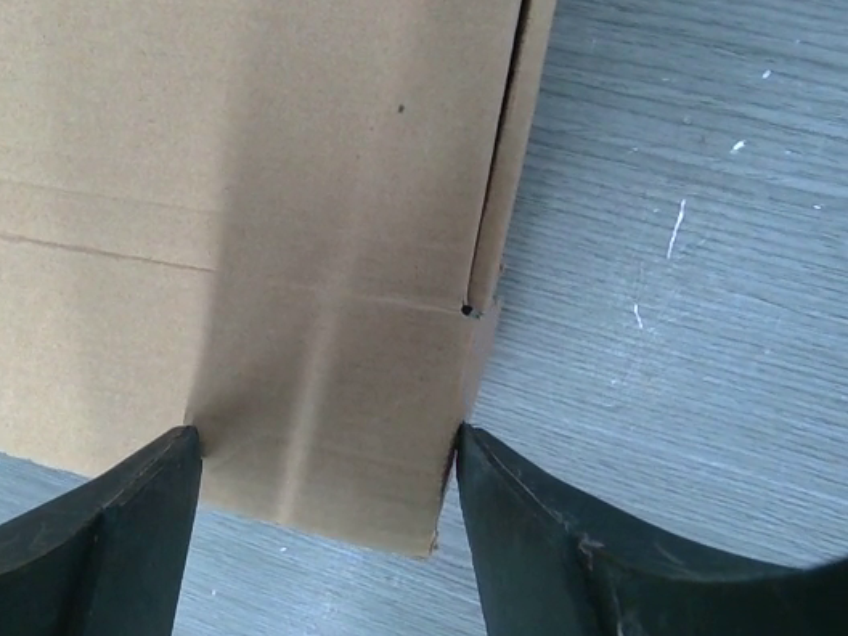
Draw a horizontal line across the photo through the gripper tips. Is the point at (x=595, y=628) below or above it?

below

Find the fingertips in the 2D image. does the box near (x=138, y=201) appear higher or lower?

higher

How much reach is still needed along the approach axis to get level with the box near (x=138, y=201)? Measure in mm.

33 mm

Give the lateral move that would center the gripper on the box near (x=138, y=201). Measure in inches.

left: 1.6 in

